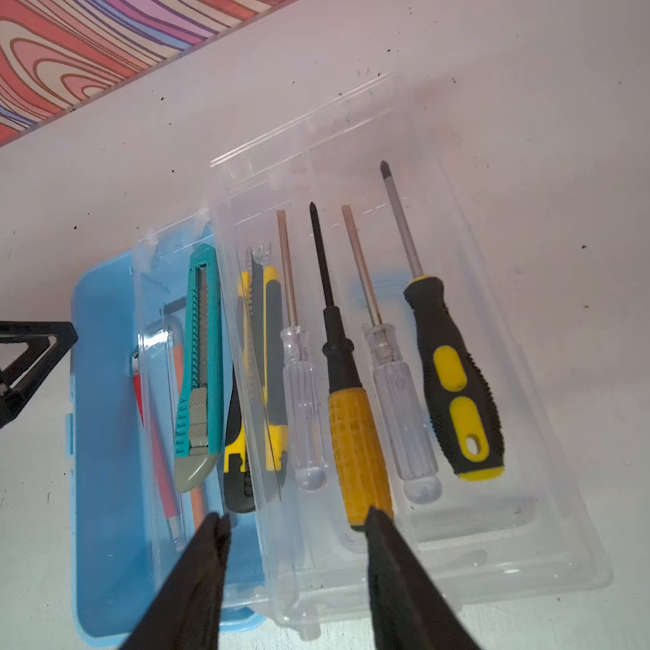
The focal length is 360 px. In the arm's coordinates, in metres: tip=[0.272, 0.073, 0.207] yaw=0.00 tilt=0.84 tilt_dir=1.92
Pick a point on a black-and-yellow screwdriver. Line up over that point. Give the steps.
Black-and-yellow screwdriver: at (462, 409)
Going straight down, the gripper lands at: (341, 497)
Error right in the picture ~ 0.051 m
Error up in the picture ~ 0.032 m
Picture right, in the arm's axes = (cos(yaw), sin(yaw)) = (cos(0.00), sin(0.00)) = (1.000, 0.000)
Picture up, in the arm's axes = (-sin(yaw), cos(yaw)) = (0.000, 1.000)
Move = error right * picture right + error up * picture up = 0.051 * (1.000, 0.000) + 0.032 * (0.000, 1.000) = (0.051, 0.032) m
Target = tip + move = (0.272, 0.073) + (0.051, 0.032) = (0.323, 0.105) m
Distance to move = sqrt(0.051**2 + 0.032**2) = 0.060 m
Lined up before the move (within 0.02 m)? 0.060 >= 0.02, so no
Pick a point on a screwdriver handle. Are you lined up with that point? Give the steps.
Screwdriver handle: at (354, 431)
Going straight down, the gripper lands at: (341, 497)
Error right in the picture ~ 0.007 m
Error up in the picture ~ 0.025 m
Picture right, in the arm's axes = (cos(yaw), sin(yaw)) = (cos(0.00), sin(0.00)) = (1.000, 0.000)
Picture up, in the arm's axes = (-sin(yaw), cos(yaw)) = (0.000, 1.000)
Move = error right * picture right + error up * picture up = 0.007 * (1.000, 0.000) + 0.025 * (0.000, 1.000) = (0.007, 0.025) m
Target = tip + move = (0.272, 0.073) + (0.007, 0.025) = (0.279, 0.098) m
Distance to move = sqrt(0.007**2 + 0.025**2) = 0.026 m
Lined up (within 0.02 m)? 0.026 >= 0.02, so no
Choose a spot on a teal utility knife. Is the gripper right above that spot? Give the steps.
Teal utility knife: at (199, 418)
Going straight down, the gripper lands at: (341, 497)
Error right in the picture ~ -0.099 m
Error up in the picture ~ 0.036 m
Picture right, in the arm's axes = (cos(yaw), sin(yaw)) = (cos(0.00), sin(0.00)) = (1.000, 0.000)
Picture up, in the arm's axes = (-sin(yaw), cos(yaw)) = (0.000, 1.000)
Move = error right * picture right + error up * picture up = -0.099 * (1.000, 0.000) + 0.036 * (0.000, 1.000) = (-0.099, 0.036) m
Target = tip + move = (0.272, 0.073) + (-0.099, 0.036) = (0.173, 0.109) m
Distance to move = sqrt((-0.099)**2 + 0.036**2) = 0.105 m
Lined up (within 0.02 m)? 0.105 >= 0.02, so no
